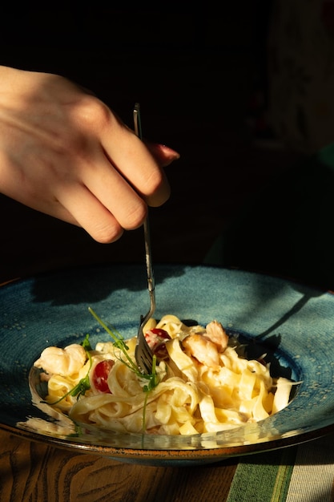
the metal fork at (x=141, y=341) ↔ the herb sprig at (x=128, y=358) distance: 0.015 m
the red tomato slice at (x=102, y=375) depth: 0.774 m
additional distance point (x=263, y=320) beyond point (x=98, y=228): 0.175 m
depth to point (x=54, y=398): 0.779 m
